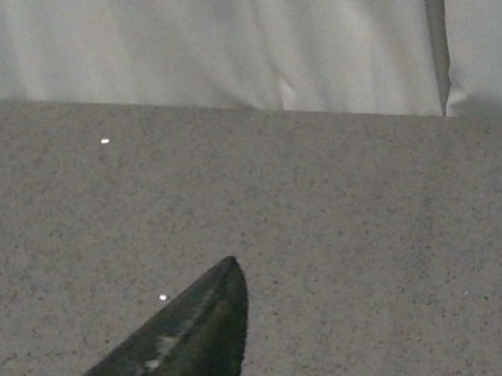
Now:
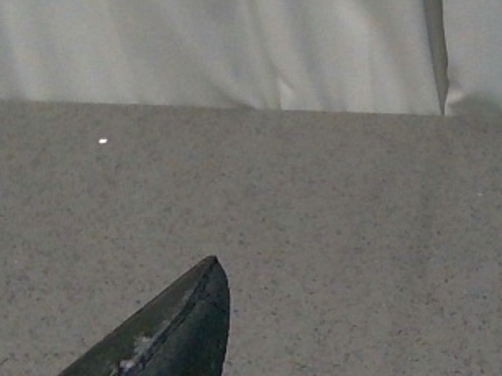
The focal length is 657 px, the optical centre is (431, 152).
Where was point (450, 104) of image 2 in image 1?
[451, 105]
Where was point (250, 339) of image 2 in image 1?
[251, 339]
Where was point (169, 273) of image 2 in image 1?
[171, 273]
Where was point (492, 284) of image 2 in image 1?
[494, 285]
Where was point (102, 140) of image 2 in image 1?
[104, 140]
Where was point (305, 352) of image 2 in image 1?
[307, 352]
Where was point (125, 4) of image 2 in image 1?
[128, 4]
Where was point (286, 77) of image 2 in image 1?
[288, 78]
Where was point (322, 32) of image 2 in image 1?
[324, 32]
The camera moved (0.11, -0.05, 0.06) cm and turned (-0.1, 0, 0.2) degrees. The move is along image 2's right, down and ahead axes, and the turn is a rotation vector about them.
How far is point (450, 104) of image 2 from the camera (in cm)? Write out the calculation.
In image 1: (451, 105)
Lens distortion: small
Without the rotation = (451, 105) rotated by (0.1, 0, -0.2) degrees = (451, 104)
Shift in x = 451 - 450 = 1 px, too small to triangulate
Depth by eye: about 63.9 cm
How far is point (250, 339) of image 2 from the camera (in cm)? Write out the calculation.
In image 1: (251, 339)
Lens distortion: small
Without the rotation = (251, 339) rotated by (0.1, 0, -0.2) degrees = (252, 338)
Shift in x = 252 - 250 = 2 px, too small to triangulate
Depth by eye: about 41.6 cm
